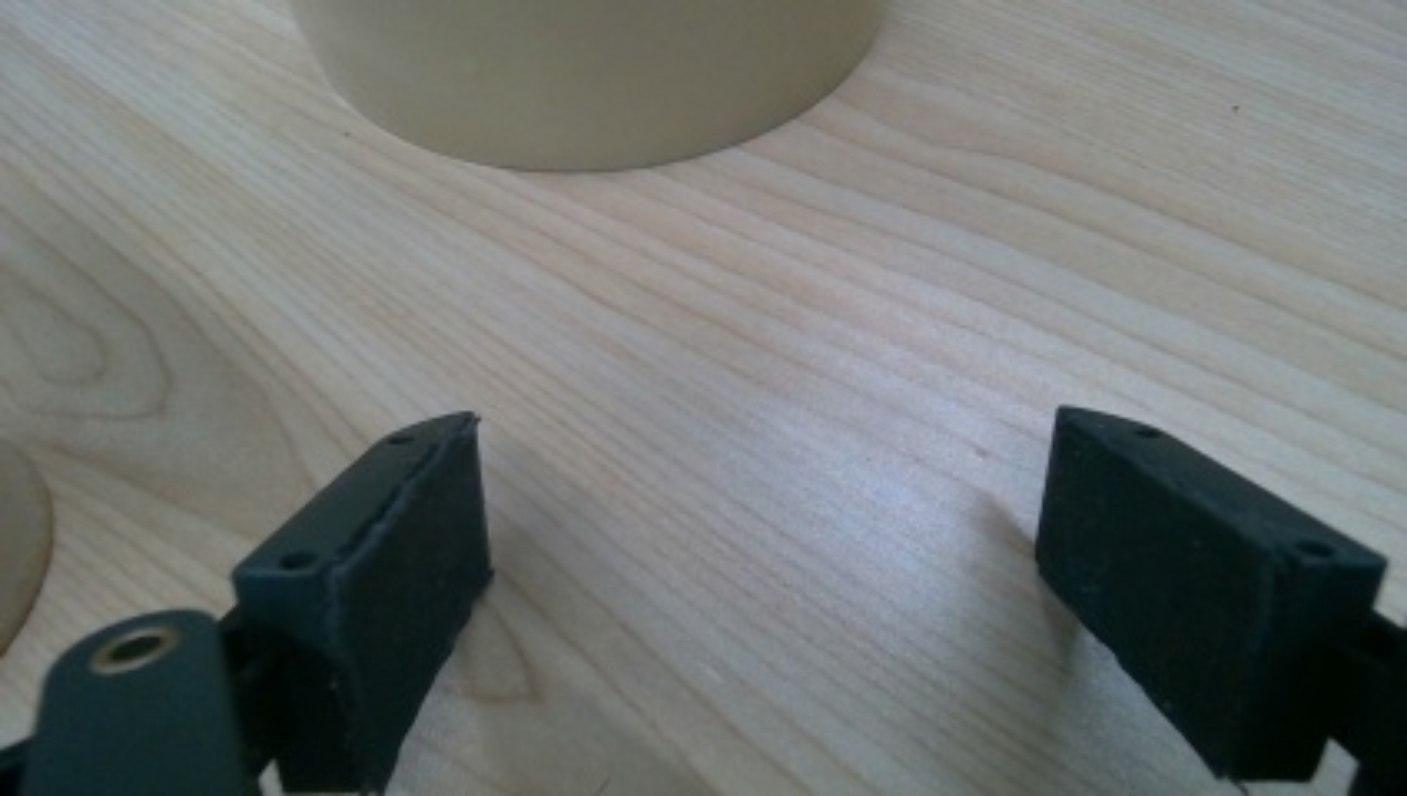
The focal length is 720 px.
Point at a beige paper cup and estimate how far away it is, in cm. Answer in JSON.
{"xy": [525, 84], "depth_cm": 11.9}
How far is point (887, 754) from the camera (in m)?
0.089
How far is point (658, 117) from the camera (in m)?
0.128
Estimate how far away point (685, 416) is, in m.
0.112
